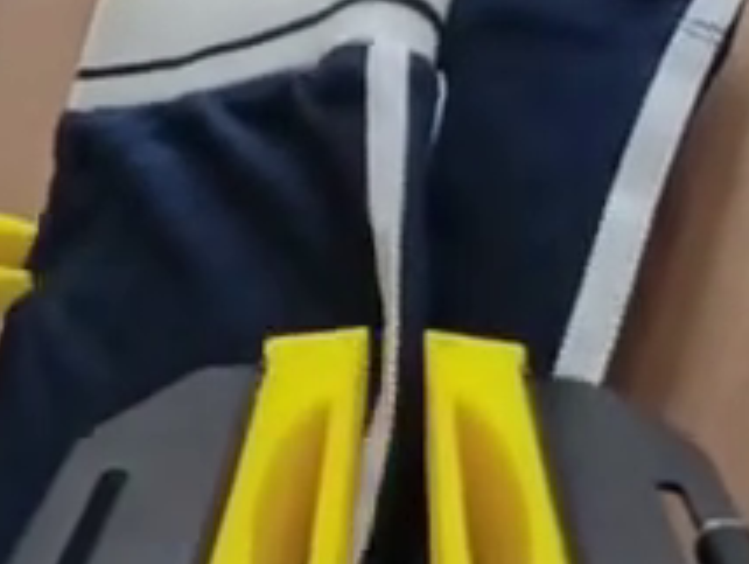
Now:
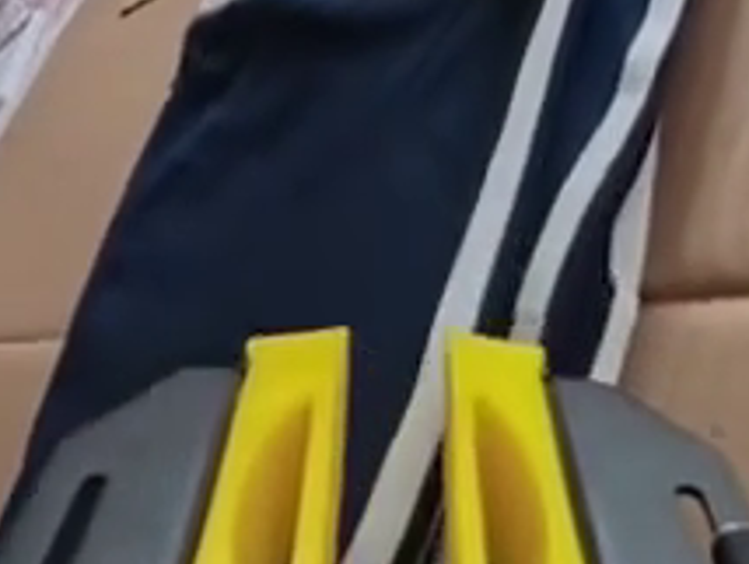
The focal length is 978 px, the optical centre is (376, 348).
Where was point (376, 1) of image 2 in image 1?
[231, 223]
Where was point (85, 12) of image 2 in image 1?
out of view
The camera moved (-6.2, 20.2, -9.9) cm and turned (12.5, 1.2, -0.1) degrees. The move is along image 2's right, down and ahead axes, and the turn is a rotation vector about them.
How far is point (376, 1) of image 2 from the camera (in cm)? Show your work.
Match in image 1: (231, 223)
Lens distortion: too large to triangulate
Depth by eye ≈ 46.3 cm
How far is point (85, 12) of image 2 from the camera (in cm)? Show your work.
Match in image 1: out of view, so can't triangulate
Depth by eye ≈ 125.8 cm
